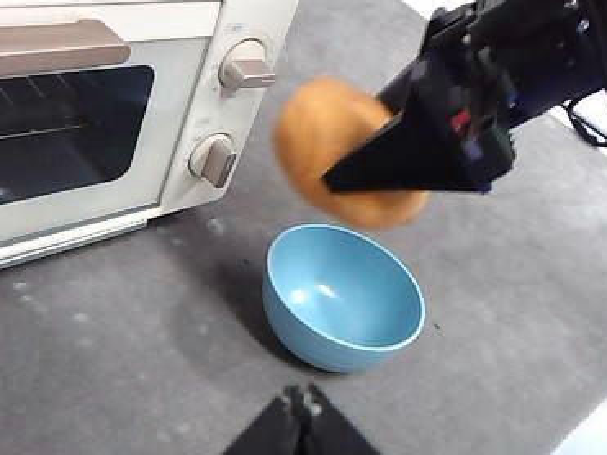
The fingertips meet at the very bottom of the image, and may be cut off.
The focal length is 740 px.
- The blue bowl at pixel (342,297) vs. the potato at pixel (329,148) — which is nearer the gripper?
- The potato
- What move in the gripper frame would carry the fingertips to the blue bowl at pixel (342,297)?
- Right 1.2 inches, then down 6.1 inches, then forward 16.3 inches
